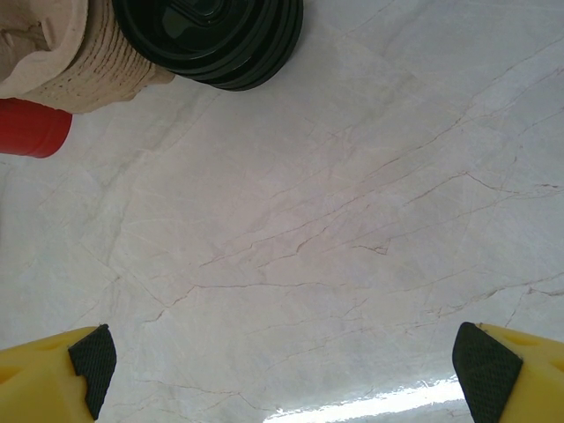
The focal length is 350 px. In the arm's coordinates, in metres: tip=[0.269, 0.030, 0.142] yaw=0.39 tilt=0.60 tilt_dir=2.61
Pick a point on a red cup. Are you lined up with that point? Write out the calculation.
Red cup: at (33, 129)
Spot straight below the gripper: (365, 269)
Gap right in the image ≈ -0.275 m
Gap up in the image ≈ 0.112 m
Image right, in the arm's axes = (cos(yaw), sin(yaw)) = (cos(0.39), sin(0.39)) = (0.925, 0.380)
Image up, in the arm's axes = (-sin(yaw), cos(yaw)) = (-0.380, 0.925)
Move = gap right × image right + gap up × image up = -0.275 × (0.925, 0.380) + 0.112 × (-0.380, 0.925) = (-0.297, -0.001) m
New position = tip + move = (0.269, 0.030) + (-0.297, -0.001) = (-0.028, 0.029) m
Length of the move = √((-0.297)² + (-0.001)²) = 0.297 m
Lined up (within 0.02 m)? 0.297 ≥ 0.02, so no
